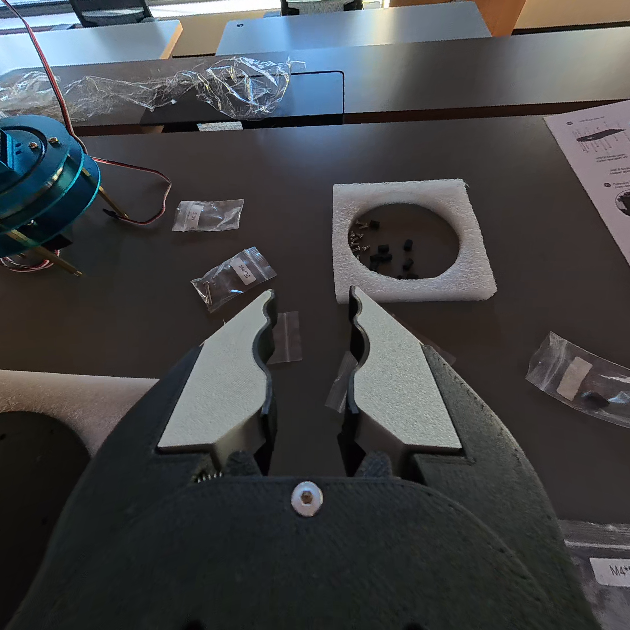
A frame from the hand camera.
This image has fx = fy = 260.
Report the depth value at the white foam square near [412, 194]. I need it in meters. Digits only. 0.237
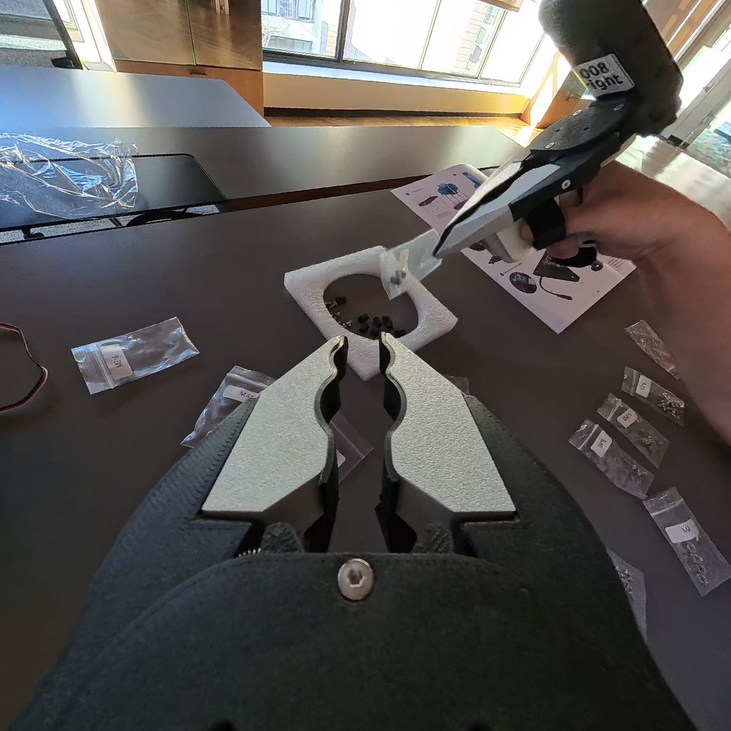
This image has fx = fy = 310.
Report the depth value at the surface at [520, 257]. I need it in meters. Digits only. 0.265
